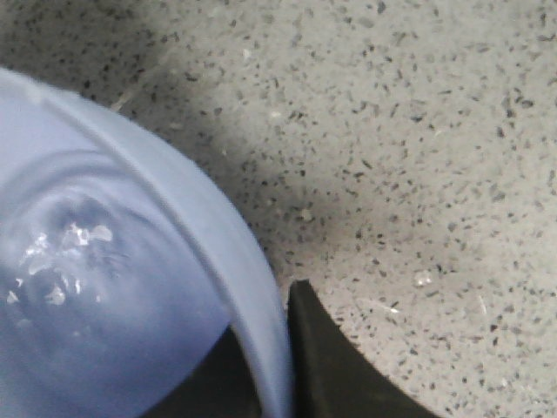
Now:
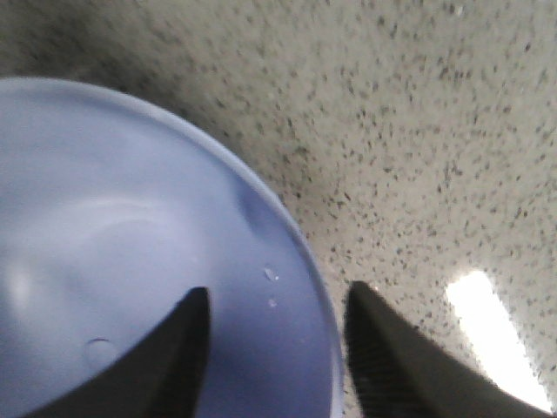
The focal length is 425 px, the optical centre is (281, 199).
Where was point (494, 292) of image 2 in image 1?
out of view
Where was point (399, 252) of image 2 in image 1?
[450, 228]
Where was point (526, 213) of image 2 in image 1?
out of view
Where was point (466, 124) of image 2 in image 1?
[530, 27]
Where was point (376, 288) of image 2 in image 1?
[425, 281]
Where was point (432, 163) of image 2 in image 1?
[484, 95]
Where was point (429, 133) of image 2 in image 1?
[472, 52]
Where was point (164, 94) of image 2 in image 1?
[125, 77]
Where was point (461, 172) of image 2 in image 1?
[532, 101]
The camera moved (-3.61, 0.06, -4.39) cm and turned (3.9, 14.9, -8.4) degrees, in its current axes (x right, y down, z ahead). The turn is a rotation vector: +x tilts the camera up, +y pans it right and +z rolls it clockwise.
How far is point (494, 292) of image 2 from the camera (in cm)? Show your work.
Match in image 1: out of view, so can't triangulate
Depth by eye ≈ 18.3 cm
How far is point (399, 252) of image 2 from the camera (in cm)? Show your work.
Match in image 1: (450, 228)
Lens distortion: small
With the camera's turn undone = (450, 228) rotated by (-3.9, -14.9, 8.4) degrees = (325, 270)
Disparity in x = 325 - 399 = -74 px
Pixels from centre = 325 - 281 = 44 px
Depth = (focal length × move right - pixels from centre × move ahead) / disparity = (425 × (-3.61) - 44 × (-4.39)) / (-74) = (-1534.25 - (-193.16)) / (-74) = -1341.09 / (-74) = 18.1 cm
